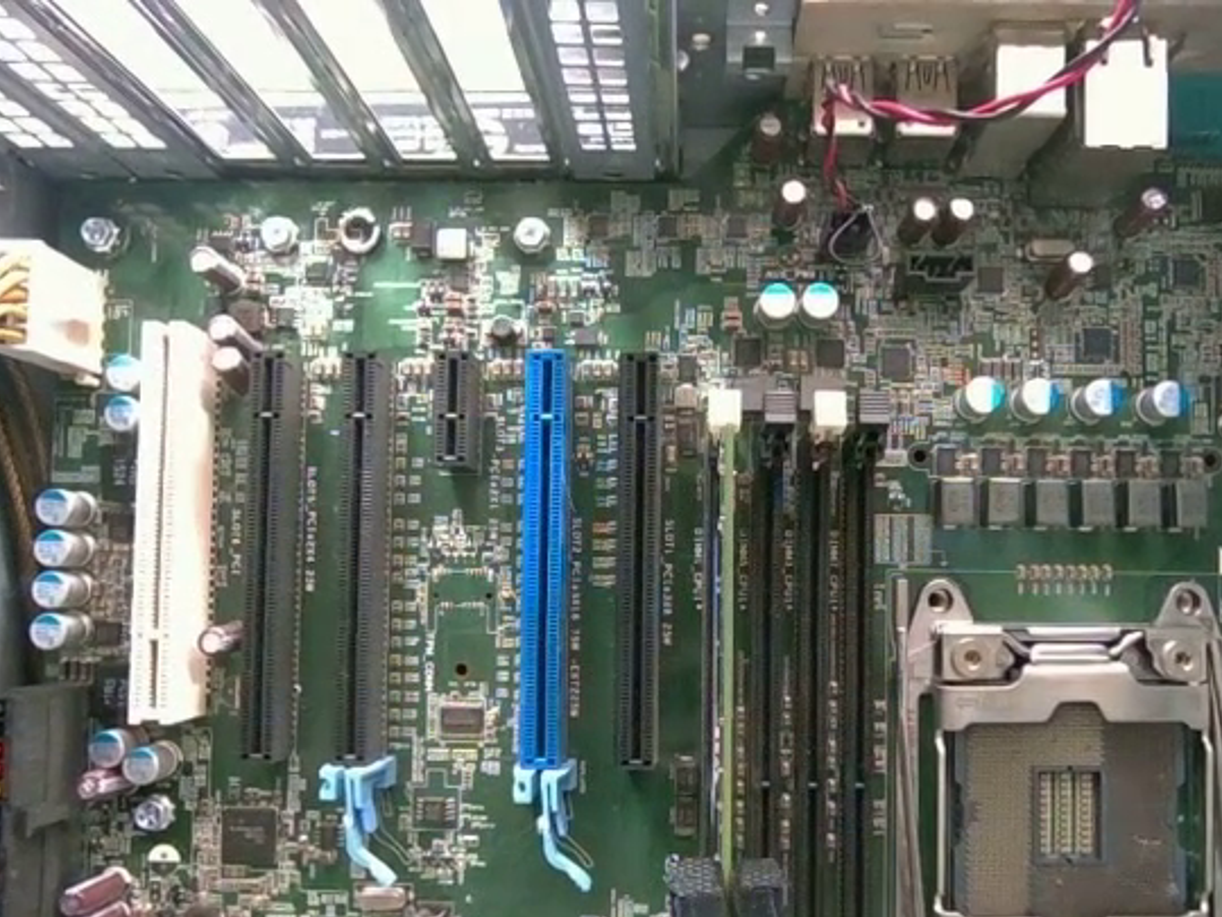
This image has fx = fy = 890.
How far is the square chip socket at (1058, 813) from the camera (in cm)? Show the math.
Actual size: about 7.0 cm
Opposite edges: (906, 812), (1220, 815)
Apparent size = sqrt((1220 - 906)^2 + (815 - 812)^2) = 314 px
Distance from the camera = focal length * actual size / apparent size = 890 * 7.0 / 314 = 19.8 cm
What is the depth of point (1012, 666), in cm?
19.5
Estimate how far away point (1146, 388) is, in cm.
20.1
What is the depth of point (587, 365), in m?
0.202
